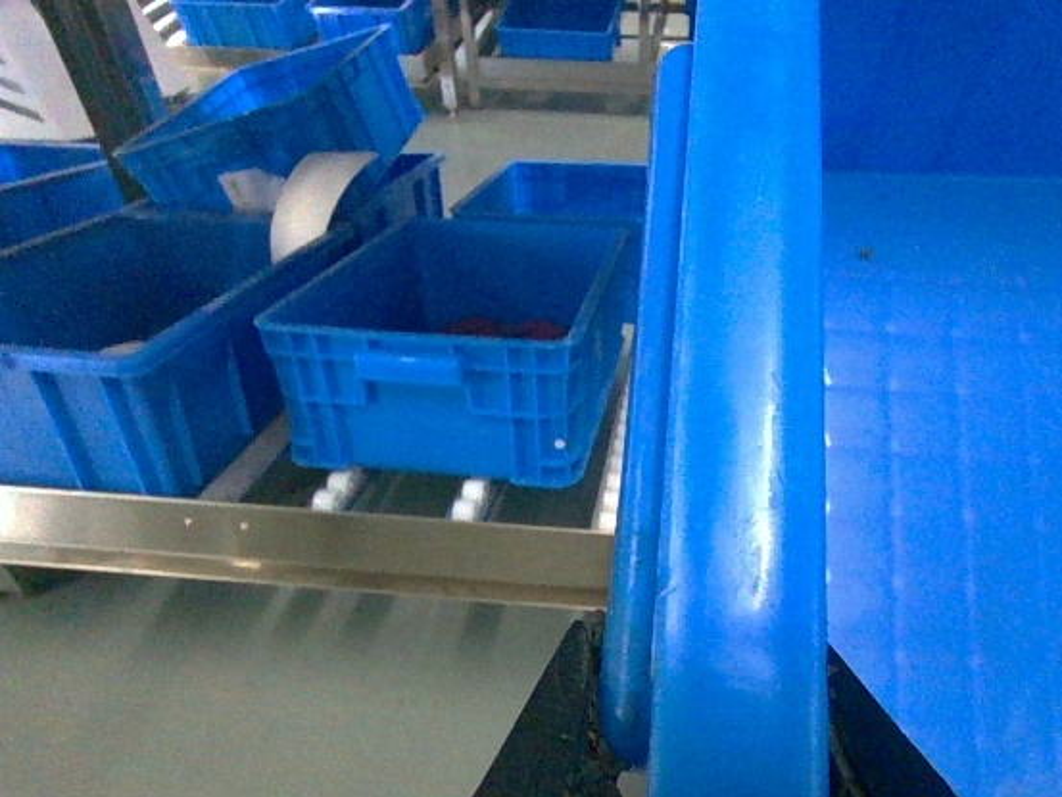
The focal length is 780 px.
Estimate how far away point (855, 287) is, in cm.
27.6
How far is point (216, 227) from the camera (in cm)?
103.1
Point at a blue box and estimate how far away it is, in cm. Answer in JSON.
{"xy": [338, 95], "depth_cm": 107.1}
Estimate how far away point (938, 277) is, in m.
0.27
